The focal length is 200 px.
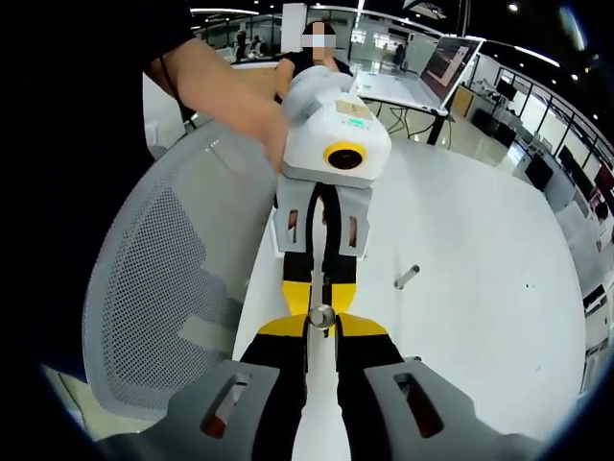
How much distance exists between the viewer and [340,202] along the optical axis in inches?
6.43

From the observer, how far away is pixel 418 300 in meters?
0.260

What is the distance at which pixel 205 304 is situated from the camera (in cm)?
22.6

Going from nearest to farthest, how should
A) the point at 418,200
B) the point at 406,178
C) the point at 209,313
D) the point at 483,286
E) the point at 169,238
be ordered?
the point at 169,238
the point at 209,313
the point at 483,286
the point at 418,200
the point at 406,178

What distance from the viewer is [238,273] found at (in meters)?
0.289

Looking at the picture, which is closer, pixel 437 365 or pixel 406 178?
pixel 437 365

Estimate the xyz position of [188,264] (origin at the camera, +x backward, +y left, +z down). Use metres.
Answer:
(-0.214, 0.157, 0.046)

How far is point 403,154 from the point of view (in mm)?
498

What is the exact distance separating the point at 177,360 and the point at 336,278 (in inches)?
8.41

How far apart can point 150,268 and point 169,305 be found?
0.049 m

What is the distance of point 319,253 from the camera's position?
0.302 meters

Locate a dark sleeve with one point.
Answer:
(114, 58)

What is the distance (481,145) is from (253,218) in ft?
13.615

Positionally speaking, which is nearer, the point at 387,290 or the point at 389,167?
the point at 387,290

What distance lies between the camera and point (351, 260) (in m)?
0.159

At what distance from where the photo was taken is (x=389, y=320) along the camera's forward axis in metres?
0.243

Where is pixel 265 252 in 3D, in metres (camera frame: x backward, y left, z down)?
(-0.298, 0.075, 0.037)

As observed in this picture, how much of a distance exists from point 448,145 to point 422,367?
2.900 meters
